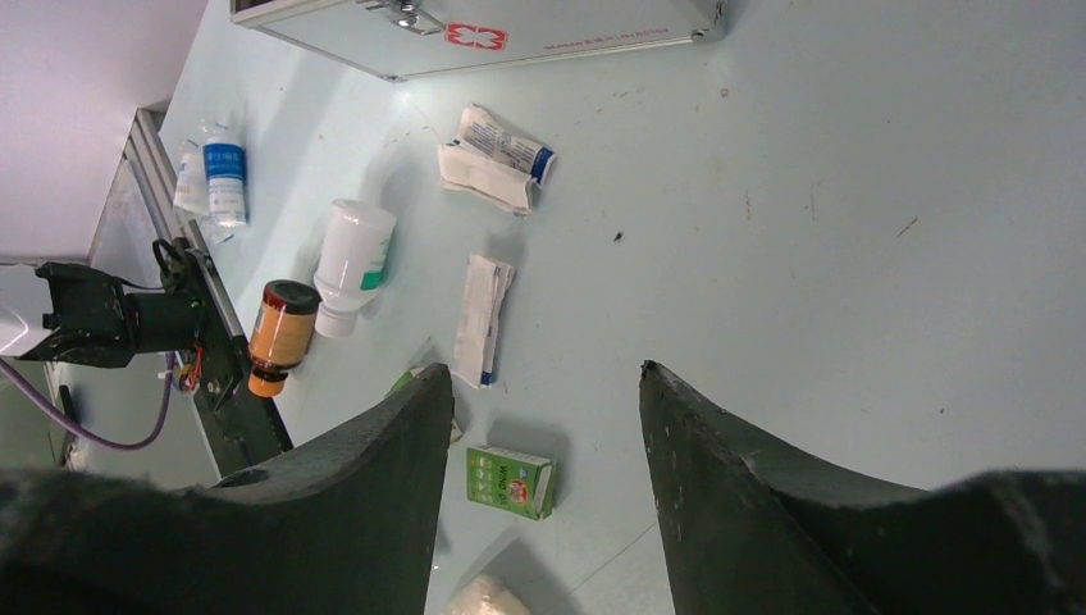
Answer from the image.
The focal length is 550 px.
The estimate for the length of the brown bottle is 4 in.
